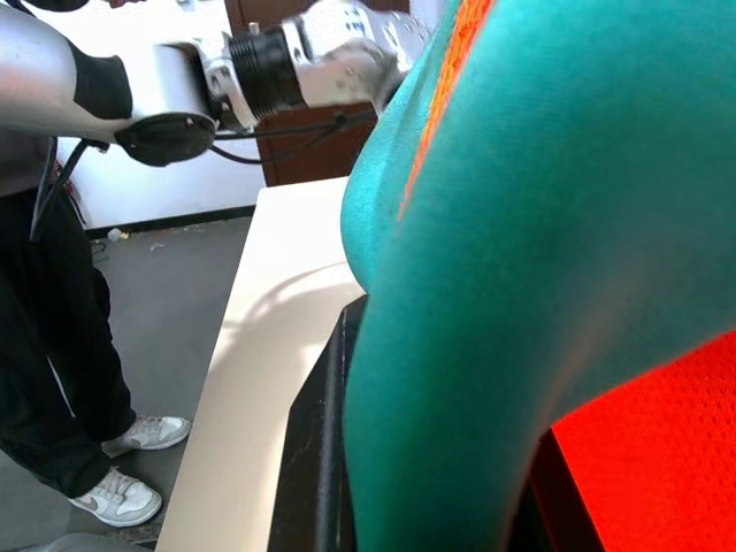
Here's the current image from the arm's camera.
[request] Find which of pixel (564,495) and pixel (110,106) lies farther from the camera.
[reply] Pixel (110,106).
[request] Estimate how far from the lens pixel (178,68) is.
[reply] 29.9 cm.
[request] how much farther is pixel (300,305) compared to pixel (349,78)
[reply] 12.2 cm.
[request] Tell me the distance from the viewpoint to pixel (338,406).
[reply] 6.6 cm.
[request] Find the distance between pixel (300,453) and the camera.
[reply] 6.3 cm.
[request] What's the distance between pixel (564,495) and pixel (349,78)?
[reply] 30.8 cm.
